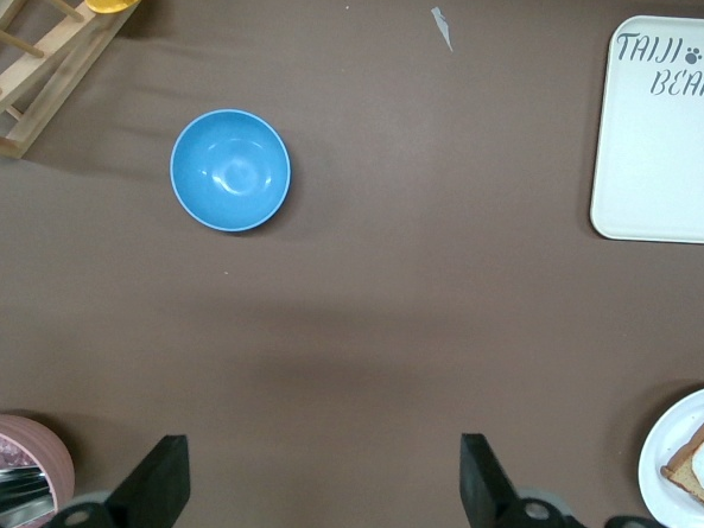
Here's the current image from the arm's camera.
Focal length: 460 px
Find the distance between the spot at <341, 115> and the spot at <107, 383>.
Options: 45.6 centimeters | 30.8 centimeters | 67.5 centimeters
45.6 centimeters
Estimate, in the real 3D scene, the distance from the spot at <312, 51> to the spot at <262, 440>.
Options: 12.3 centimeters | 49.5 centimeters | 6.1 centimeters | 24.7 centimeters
49.5 centimeters
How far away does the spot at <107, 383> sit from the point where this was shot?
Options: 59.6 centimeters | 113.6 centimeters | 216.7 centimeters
59.6 centimeters
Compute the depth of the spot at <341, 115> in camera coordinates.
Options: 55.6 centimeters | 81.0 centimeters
55.6 centimeters
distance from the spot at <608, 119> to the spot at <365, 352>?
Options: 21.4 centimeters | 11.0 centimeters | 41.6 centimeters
41.6 centimeters
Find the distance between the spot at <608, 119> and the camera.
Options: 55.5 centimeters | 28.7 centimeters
55.5 centimeters
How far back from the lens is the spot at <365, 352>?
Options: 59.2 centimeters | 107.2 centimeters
59.2 centimeters
